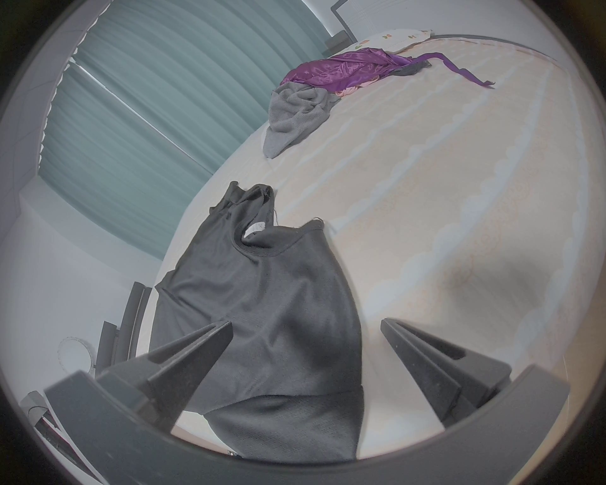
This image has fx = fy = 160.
is the spot at [265, 298] nearer to camera compared to the spot at [228, 155]
Reply YES or NO. YES
Judging from the image, how far is the spot at [241, 350] from the spot at [392, 284]? Round it. 6 inches
Give the depth of the spot at [315, 175] relative to the camera. Round it. 8 inches
Of the spot at [194, 147] and the spot at [392, 284], which is a longer way from the camera? the spot at [194, 147]
Along the viewing direction, how far away is the spot at [241, 350]? Round it. 5 inches
